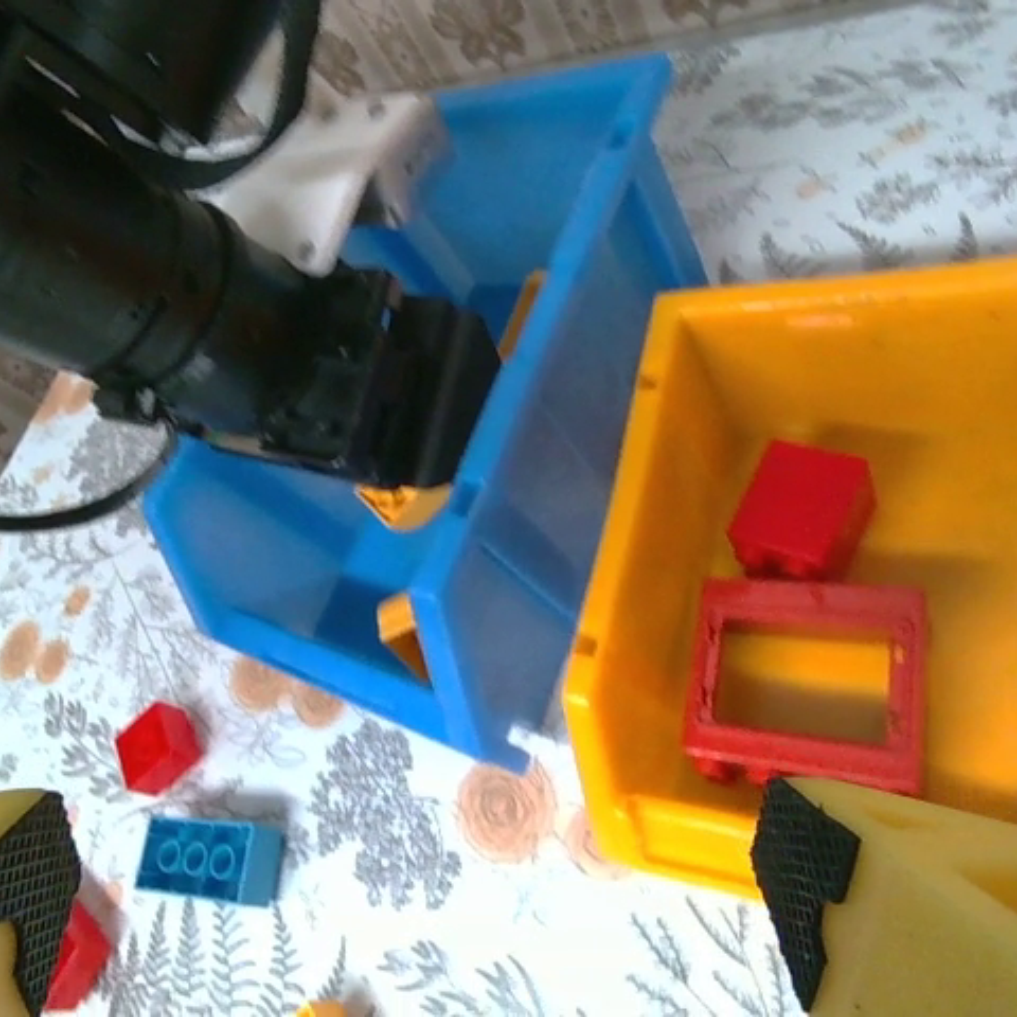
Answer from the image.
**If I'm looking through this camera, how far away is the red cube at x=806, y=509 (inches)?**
About 10.5 inches.

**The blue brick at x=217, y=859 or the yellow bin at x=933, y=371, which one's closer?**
The yellow bin.

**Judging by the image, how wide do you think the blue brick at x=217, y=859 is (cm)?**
About 3.2 centimetres.

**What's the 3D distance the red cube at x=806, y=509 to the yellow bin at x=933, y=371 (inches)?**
About 2.2 inches.

